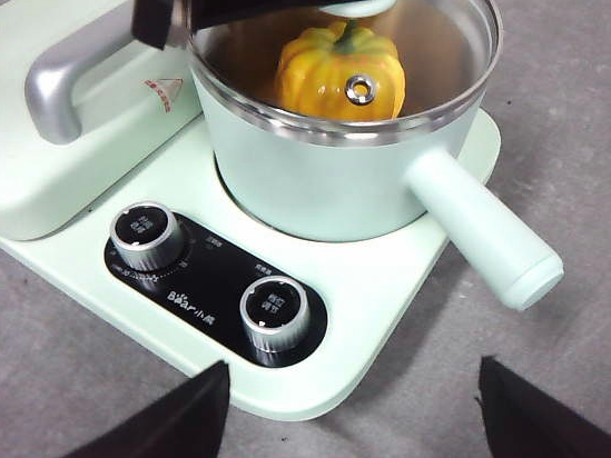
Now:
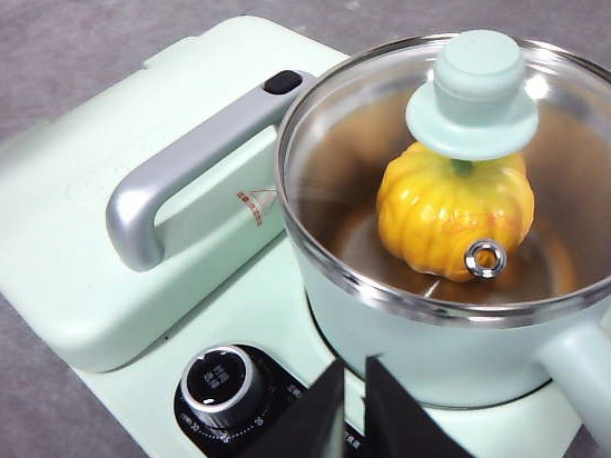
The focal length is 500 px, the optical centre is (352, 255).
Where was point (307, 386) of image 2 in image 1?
[224, 236]
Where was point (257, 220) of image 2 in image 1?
[166, 106]
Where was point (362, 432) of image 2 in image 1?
[268, 262]
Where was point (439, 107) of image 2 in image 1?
out of view
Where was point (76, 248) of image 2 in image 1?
out of view
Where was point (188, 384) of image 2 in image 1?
[117, 231]
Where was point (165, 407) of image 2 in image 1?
[96, 260]
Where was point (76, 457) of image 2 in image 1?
[9, 334]
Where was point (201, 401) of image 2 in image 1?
[130, 243]
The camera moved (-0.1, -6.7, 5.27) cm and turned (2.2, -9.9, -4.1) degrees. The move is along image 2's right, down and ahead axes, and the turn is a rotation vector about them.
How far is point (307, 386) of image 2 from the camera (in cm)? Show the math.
Same point in image 1: (224, 236)
Lens distortion: small
Corrected for the turn = (224, 236) rotated by (-2.2, 9.9, 4.1) degrees = (314, 250)
Disparity in y = 250 - 386 = -136 px
Pixels from centre = 250 - 255 = -5 px
Depth = (focal length * move down - pixels from centre * move ahead) / disparity = (500 * (-6.7) - (-5) * 5.27) / (-136) = (-3350 - (-26.35)) / (-136) = -3323.65 / (-136) = 24.4 cm
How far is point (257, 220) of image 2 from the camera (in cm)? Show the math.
Same point in image 1: (166, 106)
Lens distortion: small
Corrected for the turn = (166, 106) rotated by (-2.2, 9.9, 4.1) degrees = (270, 124)
Disparity in y = 124 - 220 = -96 px
Pixels from centre = 124 - 255 = -131 px
Depth = (focal length * move down - pixels from centre * move ahead) / disparity = (500 * (-6.7) - (-131) * 5.27) / (-96) = (-3350 - (-690.37)) / (-96) = -2659.63 / (-96) = 27.7 cm
